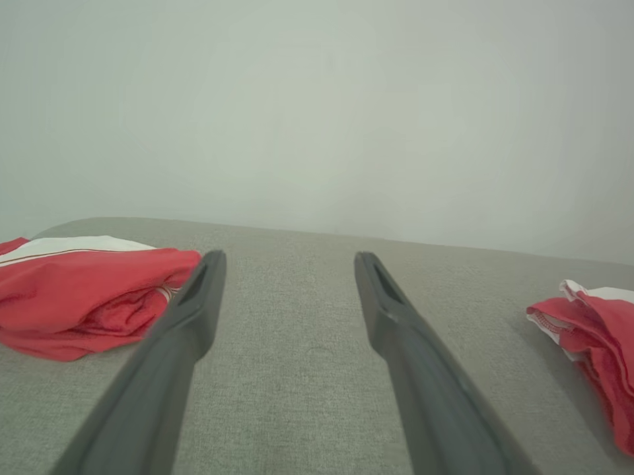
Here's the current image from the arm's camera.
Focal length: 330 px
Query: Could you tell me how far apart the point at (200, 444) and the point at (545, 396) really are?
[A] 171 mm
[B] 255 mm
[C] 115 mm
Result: B
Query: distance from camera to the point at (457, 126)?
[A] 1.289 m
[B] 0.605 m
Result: B
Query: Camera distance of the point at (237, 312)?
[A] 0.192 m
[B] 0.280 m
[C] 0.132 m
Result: B
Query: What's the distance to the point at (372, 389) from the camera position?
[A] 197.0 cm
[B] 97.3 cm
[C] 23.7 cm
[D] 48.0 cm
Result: C
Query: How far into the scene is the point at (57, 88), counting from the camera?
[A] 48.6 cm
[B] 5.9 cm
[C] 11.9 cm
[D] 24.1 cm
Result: A
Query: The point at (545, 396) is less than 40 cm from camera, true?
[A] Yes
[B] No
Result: A
